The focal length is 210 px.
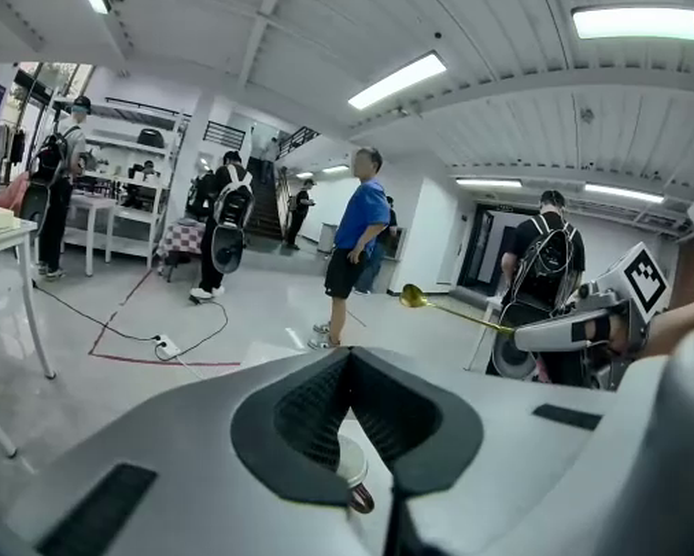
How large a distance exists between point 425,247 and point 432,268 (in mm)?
651

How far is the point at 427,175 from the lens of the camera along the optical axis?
3.505 metres

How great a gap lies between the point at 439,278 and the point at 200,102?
5.862m

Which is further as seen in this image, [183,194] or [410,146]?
[410,146]

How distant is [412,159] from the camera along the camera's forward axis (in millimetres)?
3629

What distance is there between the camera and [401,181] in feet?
12.568

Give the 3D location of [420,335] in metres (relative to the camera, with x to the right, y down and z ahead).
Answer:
(0.935, 0.756, 2.569)

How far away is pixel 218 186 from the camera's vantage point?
1.649m

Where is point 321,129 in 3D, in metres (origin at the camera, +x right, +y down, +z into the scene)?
(-0.453, -2.591, 3.049)

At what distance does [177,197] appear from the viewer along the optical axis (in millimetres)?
2300

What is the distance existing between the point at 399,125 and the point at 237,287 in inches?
135.29

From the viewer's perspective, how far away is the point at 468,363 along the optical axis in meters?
1.921

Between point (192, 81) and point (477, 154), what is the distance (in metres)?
4.801

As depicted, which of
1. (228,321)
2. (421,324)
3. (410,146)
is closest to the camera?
(228,321)

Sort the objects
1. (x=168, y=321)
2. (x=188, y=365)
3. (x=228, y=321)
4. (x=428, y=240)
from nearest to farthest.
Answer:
(x=188, y=365) → (x=168, y=321) → (x=228, y=321) → (x=428, y=240)

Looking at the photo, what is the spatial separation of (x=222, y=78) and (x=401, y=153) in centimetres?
355.8

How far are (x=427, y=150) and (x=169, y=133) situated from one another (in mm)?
4293

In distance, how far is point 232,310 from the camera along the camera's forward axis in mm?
1899

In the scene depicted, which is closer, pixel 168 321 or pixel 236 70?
pixel 168 321

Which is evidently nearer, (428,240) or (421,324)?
(421,324)

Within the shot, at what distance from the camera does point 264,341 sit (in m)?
1.642

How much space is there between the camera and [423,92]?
1.818 m

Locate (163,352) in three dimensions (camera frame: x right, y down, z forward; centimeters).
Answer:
(-118.3, 52.4, 107.1)
